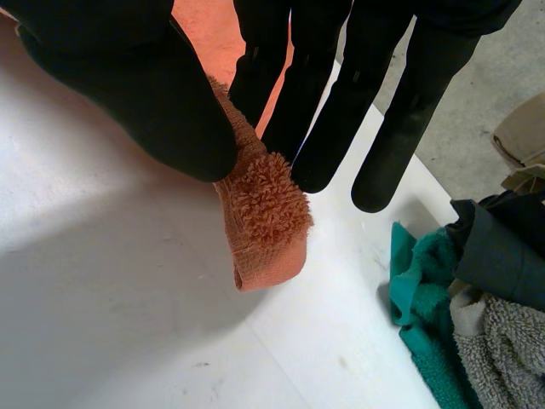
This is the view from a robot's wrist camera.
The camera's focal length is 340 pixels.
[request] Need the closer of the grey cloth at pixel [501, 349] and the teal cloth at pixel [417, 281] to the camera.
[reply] The nearer one is the grey cloth.
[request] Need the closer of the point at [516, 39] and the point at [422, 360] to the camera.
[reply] The nearer one is the point at [422, 360].
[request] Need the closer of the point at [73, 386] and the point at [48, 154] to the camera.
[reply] The nearer one is the point at [73, 386].
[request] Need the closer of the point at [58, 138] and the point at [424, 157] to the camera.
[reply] The nearer one is the point at [58, 138].
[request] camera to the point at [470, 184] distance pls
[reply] Roughly 58.9 centimeters.
